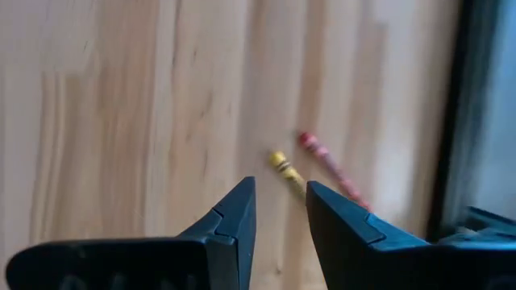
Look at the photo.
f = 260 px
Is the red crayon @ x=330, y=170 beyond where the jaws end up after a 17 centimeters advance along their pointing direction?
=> no
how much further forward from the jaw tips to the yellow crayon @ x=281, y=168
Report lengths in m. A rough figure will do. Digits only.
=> 0.09
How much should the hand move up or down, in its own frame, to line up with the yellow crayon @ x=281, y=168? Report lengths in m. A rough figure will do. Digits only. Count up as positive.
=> -0.03
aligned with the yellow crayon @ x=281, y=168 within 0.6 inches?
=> no
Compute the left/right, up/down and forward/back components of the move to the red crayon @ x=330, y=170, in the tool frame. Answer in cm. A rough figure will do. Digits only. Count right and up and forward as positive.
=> 5, -4, 10
